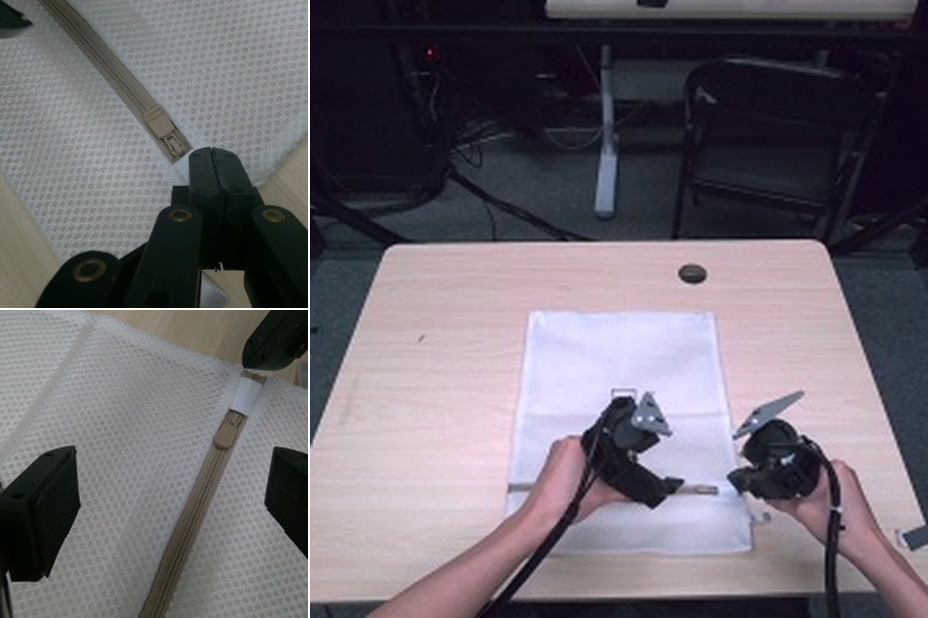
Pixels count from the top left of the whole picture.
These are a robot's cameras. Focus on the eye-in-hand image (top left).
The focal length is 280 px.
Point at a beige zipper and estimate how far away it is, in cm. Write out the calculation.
Position in the image: (108, 71)
Edges: (107, 81), (125, 66)
Size in pixels = sqrt((125 - 107)**2 + (81 - 66)**2) = 23 px
Physical size ~ 1.2 cm
Depth = focal length * physical size / size in pixels = 280 * 1.2 / 23 = 14.6 cm
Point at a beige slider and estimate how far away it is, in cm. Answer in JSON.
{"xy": [163, 131], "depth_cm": 14.2}
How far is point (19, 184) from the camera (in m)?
0.148
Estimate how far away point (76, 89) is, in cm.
15.1
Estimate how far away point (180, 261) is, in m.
0.050
